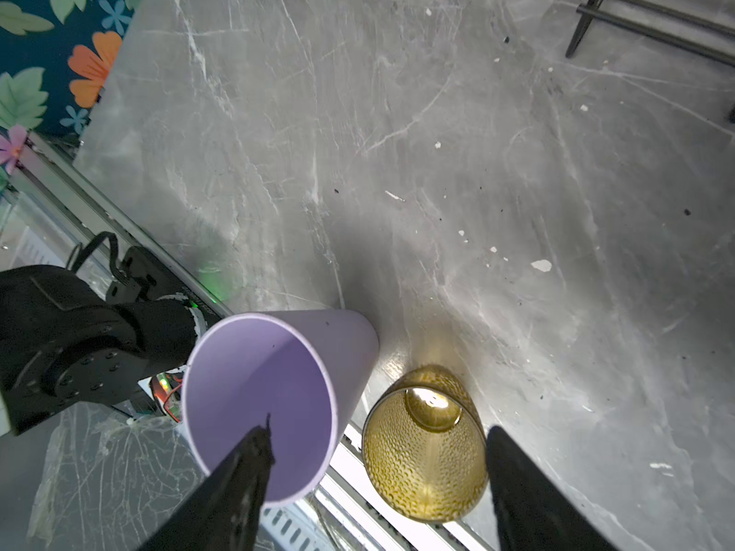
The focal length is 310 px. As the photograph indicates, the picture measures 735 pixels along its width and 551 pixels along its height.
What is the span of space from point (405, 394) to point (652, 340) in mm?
178

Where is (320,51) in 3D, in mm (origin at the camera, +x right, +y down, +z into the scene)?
(-43, -192, 277)

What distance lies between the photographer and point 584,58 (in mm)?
218

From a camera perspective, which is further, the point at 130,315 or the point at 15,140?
the point at 15,140

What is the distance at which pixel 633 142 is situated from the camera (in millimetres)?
211

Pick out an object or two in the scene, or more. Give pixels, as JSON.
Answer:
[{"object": "amber glass", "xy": [425, 453]}]

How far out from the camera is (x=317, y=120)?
10.96 inches

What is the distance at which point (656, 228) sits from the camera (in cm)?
20.9

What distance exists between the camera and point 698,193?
20.1 cm

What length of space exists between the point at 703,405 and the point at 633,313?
0.07 meters

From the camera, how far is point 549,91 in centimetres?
22.5

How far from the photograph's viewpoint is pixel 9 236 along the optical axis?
392 millimetres

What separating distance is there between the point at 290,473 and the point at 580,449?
0.20 meters

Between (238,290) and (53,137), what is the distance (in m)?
0.35

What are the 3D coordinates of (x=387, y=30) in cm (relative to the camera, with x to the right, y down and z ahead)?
(1.8, -19.8, 25.9)

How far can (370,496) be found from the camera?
0.878 feet

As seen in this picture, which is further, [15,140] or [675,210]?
[15,140]

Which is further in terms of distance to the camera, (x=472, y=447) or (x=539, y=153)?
(x=539, y=153)
